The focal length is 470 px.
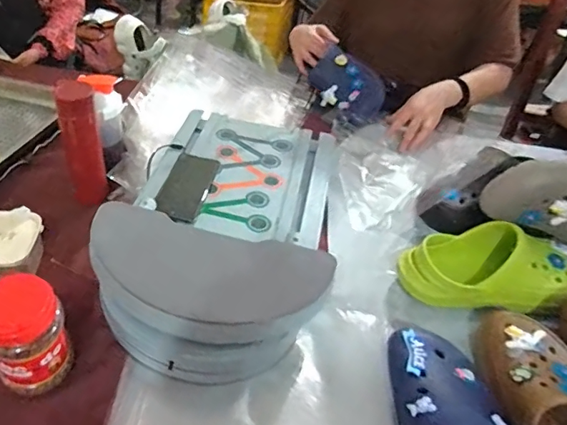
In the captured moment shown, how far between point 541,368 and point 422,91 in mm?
637

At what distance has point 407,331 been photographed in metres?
0.633

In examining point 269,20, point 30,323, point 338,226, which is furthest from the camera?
point 269,20

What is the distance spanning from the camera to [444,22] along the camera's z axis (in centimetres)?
117.3

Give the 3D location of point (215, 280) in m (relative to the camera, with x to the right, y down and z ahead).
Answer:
(-0.087, 0.083, 0.584)

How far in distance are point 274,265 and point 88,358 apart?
27.4 centimetres

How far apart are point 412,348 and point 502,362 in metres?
0.096

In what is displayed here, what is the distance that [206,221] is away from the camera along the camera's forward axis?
71.3cm

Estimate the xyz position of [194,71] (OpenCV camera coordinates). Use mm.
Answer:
(-179, -281, 918)

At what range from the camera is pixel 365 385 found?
624mm

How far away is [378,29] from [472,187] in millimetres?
593

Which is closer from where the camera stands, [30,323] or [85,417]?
[30,323]

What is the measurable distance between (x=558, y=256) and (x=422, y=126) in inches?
14.65

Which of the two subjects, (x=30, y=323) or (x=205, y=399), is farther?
(x=205, y=399)

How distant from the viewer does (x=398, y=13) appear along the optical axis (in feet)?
3.987

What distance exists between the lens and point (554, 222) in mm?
724

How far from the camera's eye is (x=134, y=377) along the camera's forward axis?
0.582 m

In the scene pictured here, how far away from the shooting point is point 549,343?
646 mm

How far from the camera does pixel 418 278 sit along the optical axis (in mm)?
725

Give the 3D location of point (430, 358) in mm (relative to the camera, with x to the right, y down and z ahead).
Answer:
(162, 168, 605)

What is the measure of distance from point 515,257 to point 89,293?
604mm

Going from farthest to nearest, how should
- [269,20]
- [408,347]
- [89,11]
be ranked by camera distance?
1. [269,20]
2. [89,11]
3. [408,347]

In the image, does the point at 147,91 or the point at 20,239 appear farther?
the point at 147,91
